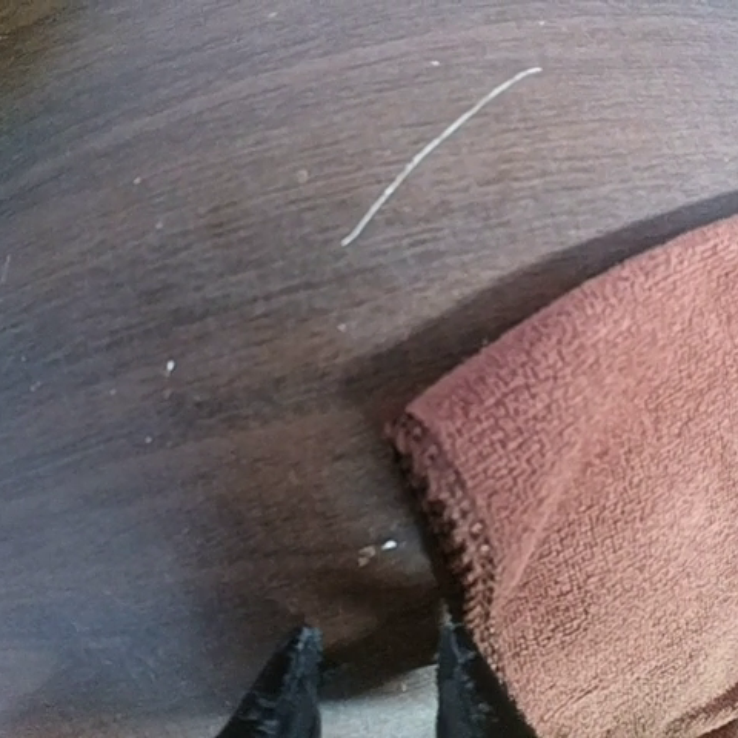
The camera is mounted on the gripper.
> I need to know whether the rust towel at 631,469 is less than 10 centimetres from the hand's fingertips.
yep
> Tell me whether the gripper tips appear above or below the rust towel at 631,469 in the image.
below
